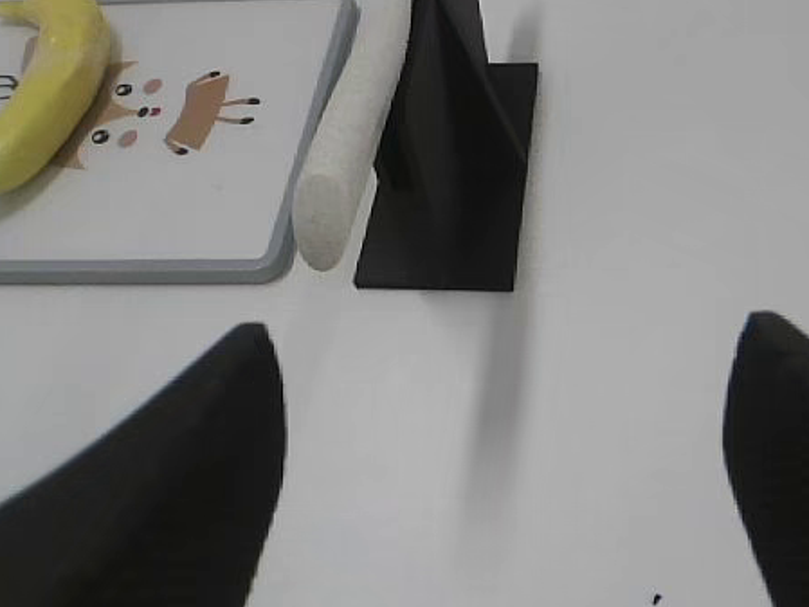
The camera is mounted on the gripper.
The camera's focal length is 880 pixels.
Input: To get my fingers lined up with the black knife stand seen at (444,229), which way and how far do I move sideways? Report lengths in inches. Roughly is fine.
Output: left 1 in
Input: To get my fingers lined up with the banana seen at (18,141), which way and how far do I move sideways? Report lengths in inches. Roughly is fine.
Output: left 10 in
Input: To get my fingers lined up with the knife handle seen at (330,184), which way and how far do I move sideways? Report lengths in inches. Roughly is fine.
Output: left 2 in
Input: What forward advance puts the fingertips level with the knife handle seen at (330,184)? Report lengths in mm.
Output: 150 mm
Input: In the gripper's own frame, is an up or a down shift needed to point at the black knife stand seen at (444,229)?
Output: down
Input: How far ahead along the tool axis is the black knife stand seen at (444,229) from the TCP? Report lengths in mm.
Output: 264 mm
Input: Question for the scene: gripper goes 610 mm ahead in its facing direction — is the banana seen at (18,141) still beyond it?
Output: no
